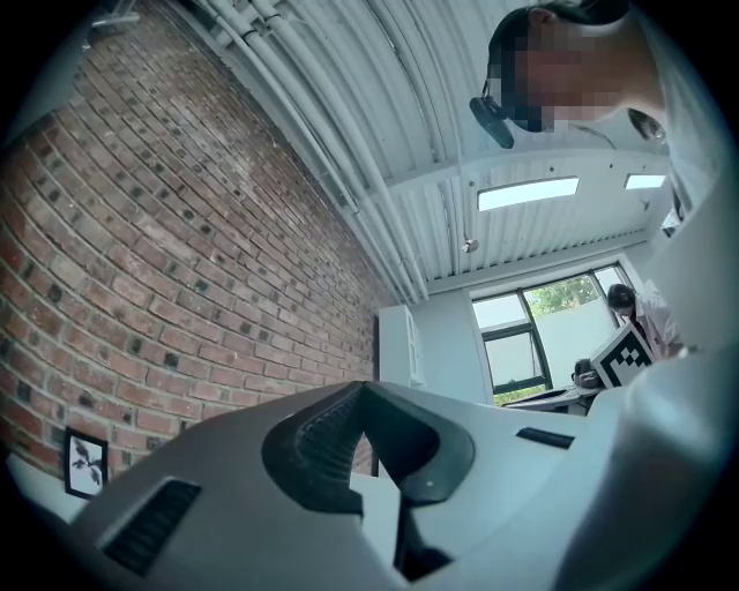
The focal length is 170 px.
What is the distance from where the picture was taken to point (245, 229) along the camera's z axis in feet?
1.916

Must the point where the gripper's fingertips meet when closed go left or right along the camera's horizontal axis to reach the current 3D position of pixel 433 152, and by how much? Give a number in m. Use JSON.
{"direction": "right", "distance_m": 0.584}

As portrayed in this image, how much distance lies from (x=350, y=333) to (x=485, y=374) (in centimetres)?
207.7

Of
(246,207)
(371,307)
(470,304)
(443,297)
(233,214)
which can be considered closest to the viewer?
(233,214)

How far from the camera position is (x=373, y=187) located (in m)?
1.547

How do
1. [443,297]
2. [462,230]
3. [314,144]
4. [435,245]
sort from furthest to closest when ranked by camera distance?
1. [443,297]
2. [435,245]
3. [462,230]
4. [314,144]

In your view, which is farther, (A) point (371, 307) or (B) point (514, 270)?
(B) point (514, 270)

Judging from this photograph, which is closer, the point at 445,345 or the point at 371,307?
the point at 371,307

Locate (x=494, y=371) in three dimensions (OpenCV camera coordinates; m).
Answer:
(2.079, 1.227, 2.358)

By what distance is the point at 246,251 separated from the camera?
1.908ft

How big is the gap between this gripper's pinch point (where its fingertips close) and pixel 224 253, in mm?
670

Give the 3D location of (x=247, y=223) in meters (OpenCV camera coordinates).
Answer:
(-0.490, -0.299, 0.597)

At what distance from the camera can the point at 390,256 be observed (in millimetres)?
1900

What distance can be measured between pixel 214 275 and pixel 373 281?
154.3cm

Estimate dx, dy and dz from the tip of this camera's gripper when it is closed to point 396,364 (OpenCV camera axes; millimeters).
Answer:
(223, 493, 1228)

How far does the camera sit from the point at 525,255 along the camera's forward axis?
2278mm

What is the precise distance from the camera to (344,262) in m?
1.343

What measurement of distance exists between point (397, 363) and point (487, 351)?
218.2cm

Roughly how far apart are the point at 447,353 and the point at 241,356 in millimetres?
2509

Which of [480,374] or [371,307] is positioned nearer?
[371,307]

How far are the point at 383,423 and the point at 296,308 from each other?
0.774 meters

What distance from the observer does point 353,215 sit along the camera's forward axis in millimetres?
1478

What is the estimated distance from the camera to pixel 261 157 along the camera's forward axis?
2.228 feet

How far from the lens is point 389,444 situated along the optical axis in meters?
0.080

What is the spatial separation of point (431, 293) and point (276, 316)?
8.718 ft

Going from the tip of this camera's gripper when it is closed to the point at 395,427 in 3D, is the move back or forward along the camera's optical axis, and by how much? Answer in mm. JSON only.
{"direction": "back", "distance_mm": 31}

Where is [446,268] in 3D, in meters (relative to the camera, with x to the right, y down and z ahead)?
(1.267, -0.457, 2.658)
